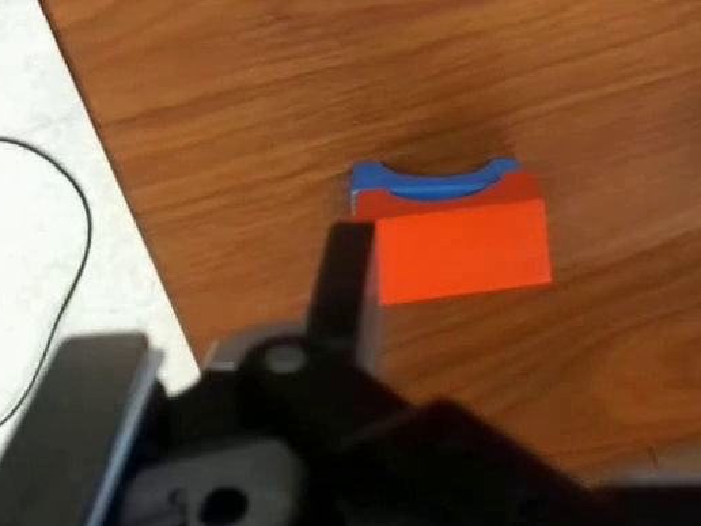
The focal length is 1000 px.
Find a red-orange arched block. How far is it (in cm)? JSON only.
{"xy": [457, 245], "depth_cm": 33.2}
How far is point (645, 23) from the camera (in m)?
0.355
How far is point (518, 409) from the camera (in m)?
0.393
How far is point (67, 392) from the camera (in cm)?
10.4
